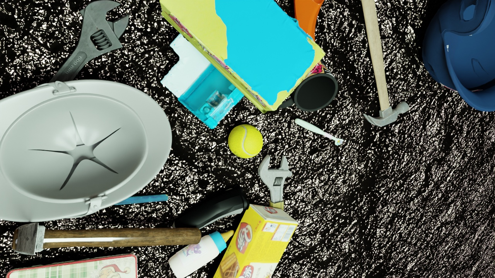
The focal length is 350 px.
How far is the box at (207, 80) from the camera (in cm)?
57.0
